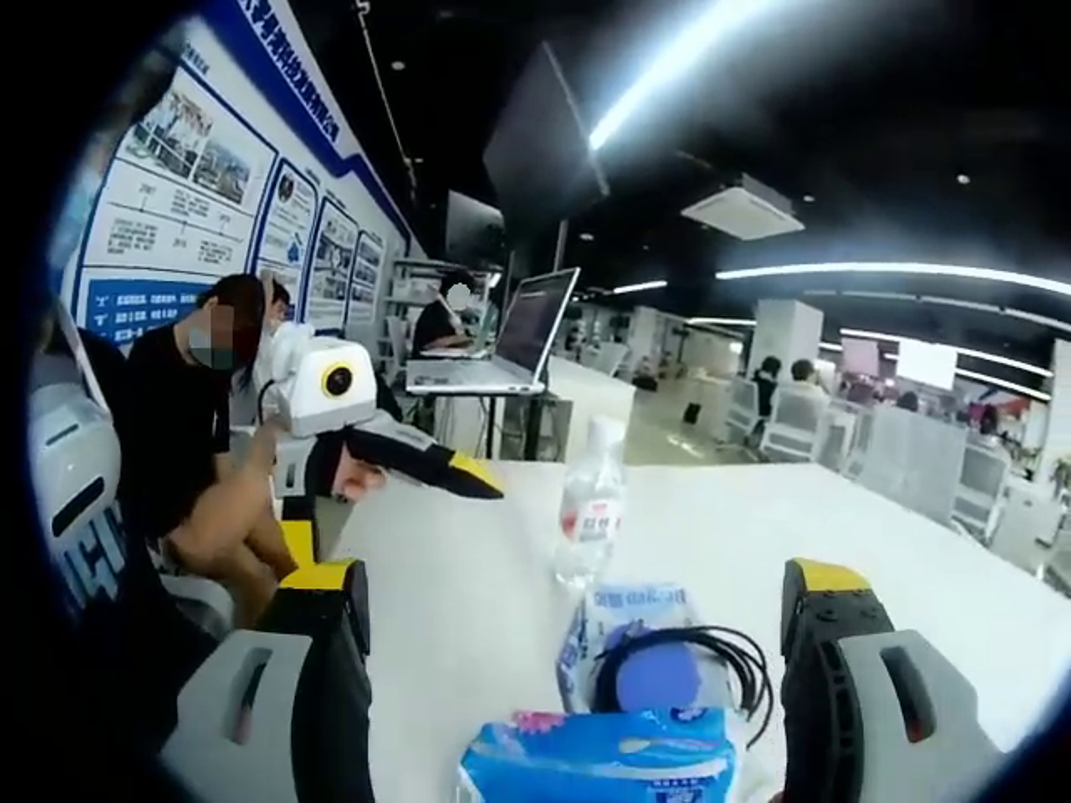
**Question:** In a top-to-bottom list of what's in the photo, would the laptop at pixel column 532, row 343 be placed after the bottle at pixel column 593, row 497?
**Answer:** No.

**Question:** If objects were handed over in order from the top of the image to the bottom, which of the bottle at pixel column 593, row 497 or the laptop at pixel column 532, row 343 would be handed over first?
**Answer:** The laptop.

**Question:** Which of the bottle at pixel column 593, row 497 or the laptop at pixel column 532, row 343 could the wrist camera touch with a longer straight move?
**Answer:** The laptop.

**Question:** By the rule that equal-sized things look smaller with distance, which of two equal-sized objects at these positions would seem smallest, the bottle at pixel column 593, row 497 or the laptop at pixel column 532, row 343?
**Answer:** The laptop.

